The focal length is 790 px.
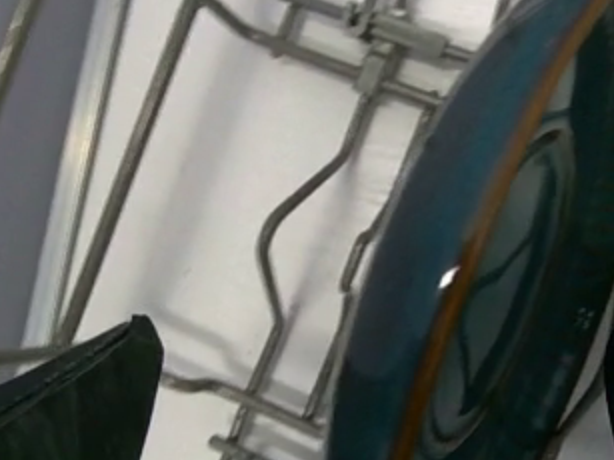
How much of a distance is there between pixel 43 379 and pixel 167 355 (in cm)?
13.2

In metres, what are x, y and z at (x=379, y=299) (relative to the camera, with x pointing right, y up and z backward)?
(0.009, -0.008, -0.096)

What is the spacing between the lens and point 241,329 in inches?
9.54

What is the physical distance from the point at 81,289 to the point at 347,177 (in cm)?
8.1

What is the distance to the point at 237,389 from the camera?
0.238 meters

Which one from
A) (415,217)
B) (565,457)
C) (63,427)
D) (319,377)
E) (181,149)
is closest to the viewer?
(415,217)

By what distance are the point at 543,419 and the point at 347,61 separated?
12.0 cm

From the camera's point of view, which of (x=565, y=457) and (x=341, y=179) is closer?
(x=565, y=457)

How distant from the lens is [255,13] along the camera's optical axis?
247 mm

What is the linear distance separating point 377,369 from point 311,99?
158 millimetres

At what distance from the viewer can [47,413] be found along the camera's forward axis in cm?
11.1

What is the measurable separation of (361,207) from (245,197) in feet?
0.121

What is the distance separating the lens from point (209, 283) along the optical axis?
0.247 m

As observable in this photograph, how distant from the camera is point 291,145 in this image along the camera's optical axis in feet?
0.793

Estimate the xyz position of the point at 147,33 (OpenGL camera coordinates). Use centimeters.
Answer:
(-5.0, 6.3, -26.0)

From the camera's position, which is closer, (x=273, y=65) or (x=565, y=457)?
(x=565, y=457)

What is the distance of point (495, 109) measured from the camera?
0.096m

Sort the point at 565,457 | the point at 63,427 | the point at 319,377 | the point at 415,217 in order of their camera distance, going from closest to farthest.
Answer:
the point at 415,217 → the point at 63,427 → the point at 565,457 → the point at 319,377

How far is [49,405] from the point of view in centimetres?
11.1

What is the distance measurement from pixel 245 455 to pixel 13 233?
10.5cm

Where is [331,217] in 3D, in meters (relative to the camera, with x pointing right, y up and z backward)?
(0.008, 0.004, -0.236)

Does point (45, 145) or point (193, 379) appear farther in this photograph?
point (45, 145)

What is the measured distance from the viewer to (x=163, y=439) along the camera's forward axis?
24.7 centimetres
